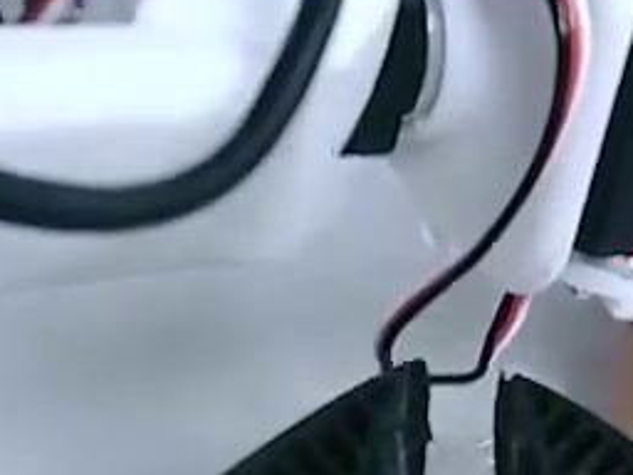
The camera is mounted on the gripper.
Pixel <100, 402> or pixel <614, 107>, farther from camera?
Pixel <100, 402>.
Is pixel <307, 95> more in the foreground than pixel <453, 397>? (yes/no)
Yes.
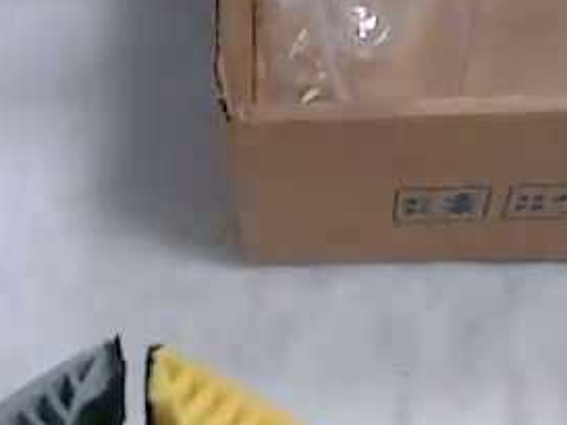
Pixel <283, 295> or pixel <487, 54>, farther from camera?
Pixel <487, 54>.
